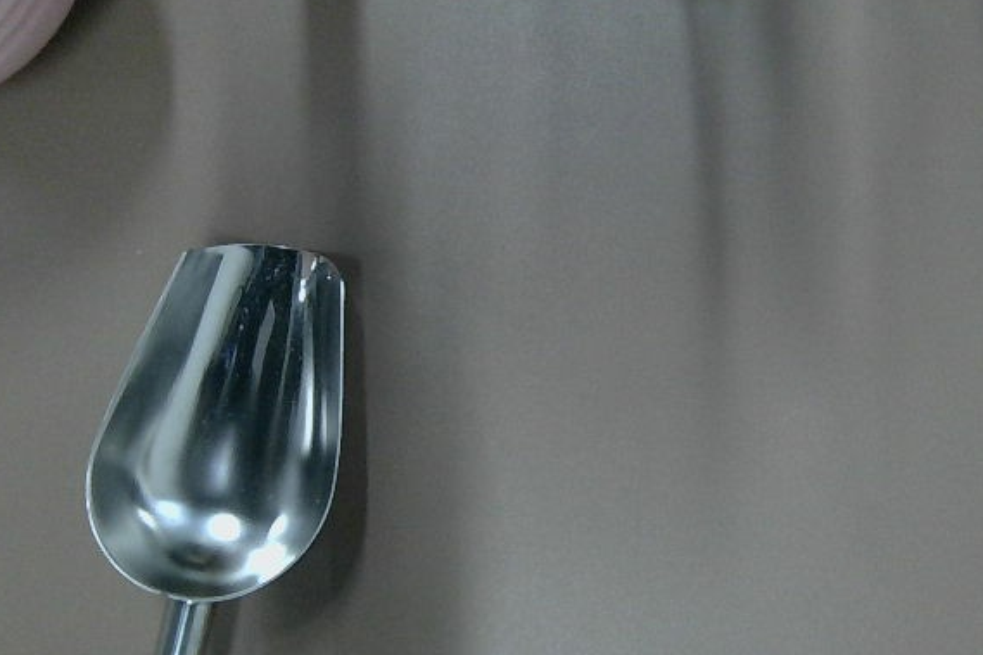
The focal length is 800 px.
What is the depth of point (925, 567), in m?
0.29
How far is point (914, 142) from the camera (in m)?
0.29
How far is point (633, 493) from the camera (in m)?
0.30
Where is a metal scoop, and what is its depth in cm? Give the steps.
Location: (221, 434)
Edges: (86, 479), (290, 568)
Span in pixels = sqrt((290 - 86)^2 + (568 - 479)^2) = 223 px
Actual span ≈ 7.5 cm
Depth = focal length * actual span / span in pixels = 800 * 7.5 / 223 = 26.9 cm
